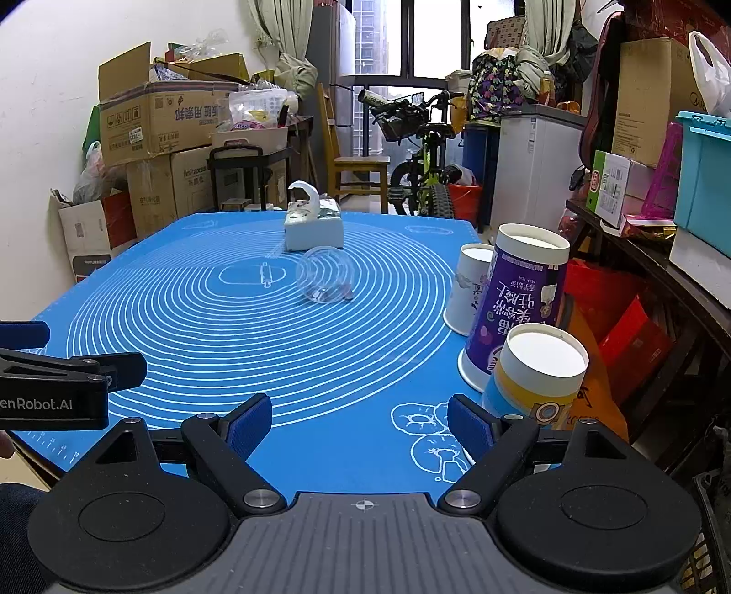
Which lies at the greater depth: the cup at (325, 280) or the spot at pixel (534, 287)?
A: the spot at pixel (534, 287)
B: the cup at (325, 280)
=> B
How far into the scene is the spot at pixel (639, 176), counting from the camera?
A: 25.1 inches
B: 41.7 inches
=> A
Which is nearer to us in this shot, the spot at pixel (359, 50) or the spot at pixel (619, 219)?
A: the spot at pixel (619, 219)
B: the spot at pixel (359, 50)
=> A
